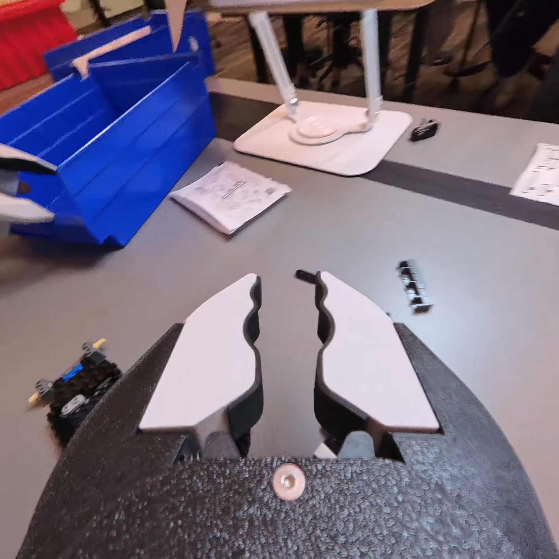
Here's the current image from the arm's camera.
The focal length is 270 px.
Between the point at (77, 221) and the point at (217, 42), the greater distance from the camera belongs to the point at (217, 42).
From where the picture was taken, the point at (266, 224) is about 30.9 centimeters away.
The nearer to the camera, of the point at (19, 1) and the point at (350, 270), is the point at (350, 270).
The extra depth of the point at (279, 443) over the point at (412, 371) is 9.8 centimeters.
